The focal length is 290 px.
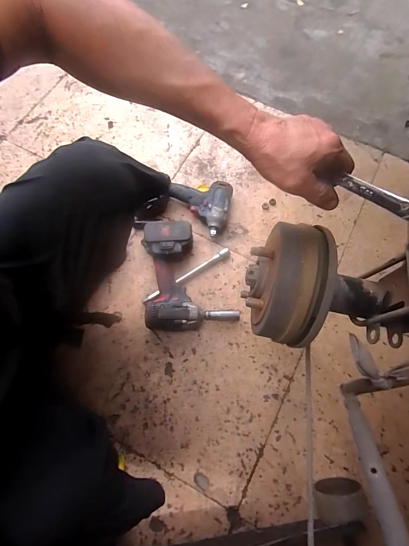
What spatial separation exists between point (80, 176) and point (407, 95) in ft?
3.670

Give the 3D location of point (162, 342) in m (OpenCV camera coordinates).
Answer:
(-0.095, 0.158, 0.661)

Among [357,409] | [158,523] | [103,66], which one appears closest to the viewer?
[103,66]

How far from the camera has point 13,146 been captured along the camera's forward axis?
82.8 cm

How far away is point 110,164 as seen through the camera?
361mm

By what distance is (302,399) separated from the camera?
624 mm

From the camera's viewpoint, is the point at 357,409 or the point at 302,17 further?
the point at 302,17

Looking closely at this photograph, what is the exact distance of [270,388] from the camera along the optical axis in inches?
24.90

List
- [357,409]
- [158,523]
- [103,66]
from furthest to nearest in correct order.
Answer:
1. [158,523]
2. [357,409]
3. [103,66]

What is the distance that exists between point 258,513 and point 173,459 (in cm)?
18.9

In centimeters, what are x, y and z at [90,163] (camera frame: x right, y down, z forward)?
(-14.0, -13.5, 36.1)

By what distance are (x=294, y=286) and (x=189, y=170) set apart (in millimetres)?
586

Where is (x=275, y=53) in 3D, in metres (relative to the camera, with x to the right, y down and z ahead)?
(0.249, -0.769, 1.026)

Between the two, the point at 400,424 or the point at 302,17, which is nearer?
the point at 400,424

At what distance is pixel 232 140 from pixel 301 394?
0.550m

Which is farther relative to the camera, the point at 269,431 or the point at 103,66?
the point at 269,431

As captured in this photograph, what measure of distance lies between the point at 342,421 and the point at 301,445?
0.101 meters

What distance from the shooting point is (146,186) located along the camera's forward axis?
0.371m

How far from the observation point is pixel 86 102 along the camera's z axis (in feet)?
2.941

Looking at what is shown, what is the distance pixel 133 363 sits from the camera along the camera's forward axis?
0.647 meters

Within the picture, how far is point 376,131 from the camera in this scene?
0.902 metres

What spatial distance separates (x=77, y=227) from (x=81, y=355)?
1.211 feet

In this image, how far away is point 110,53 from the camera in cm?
24.3
